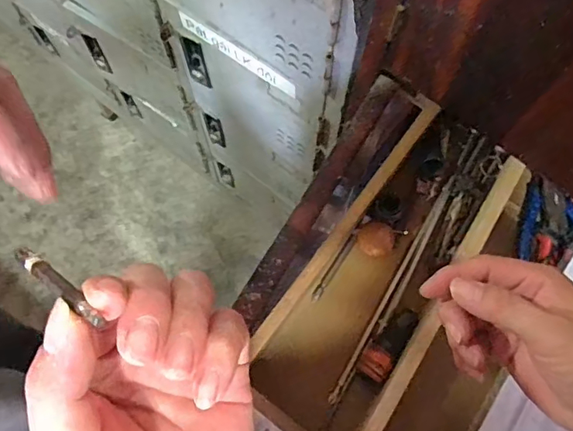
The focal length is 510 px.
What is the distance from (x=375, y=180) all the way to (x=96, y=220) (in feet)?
3.713

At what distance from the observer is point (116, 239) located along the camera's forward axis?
140.2 cm

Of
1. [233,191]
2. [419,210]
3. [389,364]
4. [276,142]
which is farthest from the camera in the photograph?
[233,191]

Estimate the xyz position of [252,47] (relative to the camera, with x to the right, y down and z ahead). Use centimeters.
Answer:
(-4.3, -20.7, 62.7)

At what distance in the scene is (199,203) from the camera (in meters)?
1.415

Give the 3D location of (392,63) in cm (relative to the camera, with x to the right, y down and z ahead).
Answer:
(9.6, -13.9, 46.3)

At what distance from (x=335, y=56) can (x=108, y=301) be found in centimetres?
41.1

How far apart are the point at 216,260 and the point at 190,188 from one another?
0.215 meters

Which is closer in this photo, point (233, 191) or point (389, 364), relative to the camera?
point (389, 364)

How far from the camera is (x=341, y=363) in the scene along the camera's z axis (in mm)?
463

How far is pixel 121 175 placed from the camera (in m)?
1.462

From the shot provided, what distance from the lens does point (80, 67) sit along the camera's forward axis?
4.227 ft

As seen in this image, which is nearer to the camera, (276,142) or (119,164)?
(276,142)

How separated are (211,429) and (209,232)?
1210 millimetres

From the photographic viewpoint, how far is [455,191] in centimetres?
49.6

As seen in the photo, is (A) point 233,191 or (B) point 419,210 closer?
(B) point 419,210

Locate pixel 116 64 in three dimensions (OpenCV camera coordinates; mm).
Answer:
(-336, -298, 1004)

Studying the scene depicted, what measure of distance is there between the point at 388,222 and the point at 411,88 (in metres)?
0.126

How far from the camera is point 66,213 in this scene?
144.2 cm

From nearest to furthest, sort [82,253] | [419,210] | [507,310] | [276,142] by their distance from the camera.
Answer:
[507,310], [419,210], [276,142], [82,253]

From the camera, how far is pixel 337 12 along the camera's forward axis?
1.529 ft

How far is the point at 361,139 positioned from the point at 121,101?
0.936m

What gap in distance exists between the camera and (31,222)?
56.53 inches
